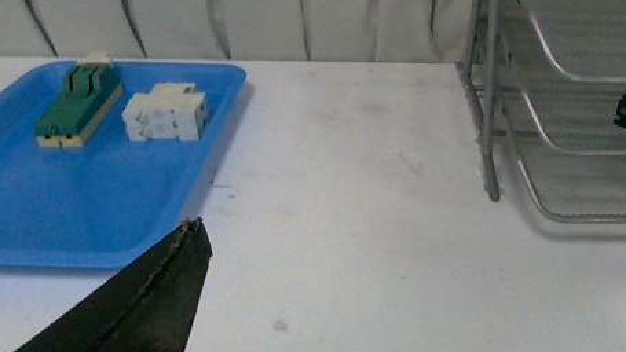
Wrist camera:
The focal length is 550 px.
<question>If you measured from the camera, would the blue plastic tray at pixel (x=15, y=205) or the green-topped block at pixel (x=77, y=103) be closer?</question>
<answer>blue plastic tray</answer>
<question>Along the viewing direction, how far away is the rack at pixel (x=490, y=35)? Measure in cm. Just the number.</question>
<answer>51.1</answer>
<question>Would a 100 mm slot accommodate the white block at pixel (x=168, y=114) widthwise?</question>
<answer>Yes.</answer>
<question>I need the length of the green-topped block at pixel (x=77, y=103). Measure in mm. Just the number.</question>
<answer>116</answer>
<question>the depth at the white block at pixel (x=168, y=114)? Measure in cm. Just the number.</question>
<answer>56.6</answer>
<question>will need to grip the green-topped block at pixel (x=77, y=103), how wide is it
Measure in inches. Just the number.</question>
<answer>2.2</answer>
